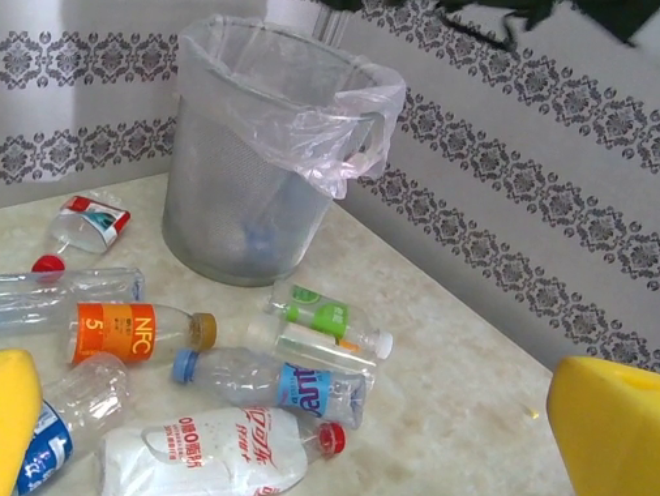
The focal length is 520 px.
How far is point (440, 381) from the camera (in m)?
0.657
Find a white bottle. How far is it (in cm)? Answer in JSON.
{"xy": [21, 302], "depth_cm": 51.2}
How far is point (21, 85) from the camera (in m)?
0.598
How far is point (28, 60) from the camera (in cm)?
58.6
